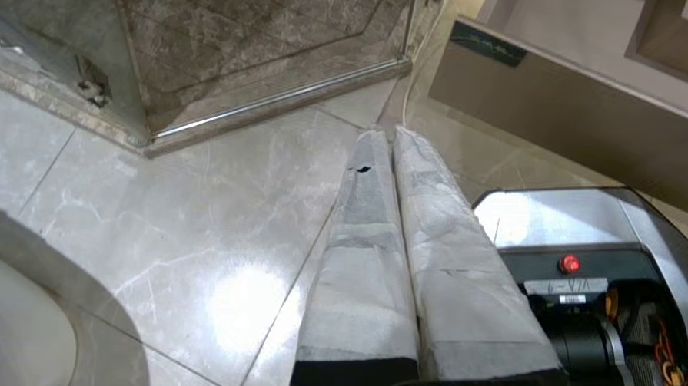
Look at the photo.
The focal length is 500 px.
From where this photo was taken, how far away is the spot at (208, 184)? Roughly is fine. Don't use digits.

ninety-four centimetres

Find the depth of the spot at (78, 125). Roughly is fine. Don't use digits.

ninety-six centimetres

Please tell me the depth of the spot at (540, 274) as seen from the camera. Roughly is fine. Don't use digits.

seventy-one centimetres

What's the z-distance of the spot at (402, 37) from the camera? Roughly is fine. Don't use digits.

ninety-seven centimetres

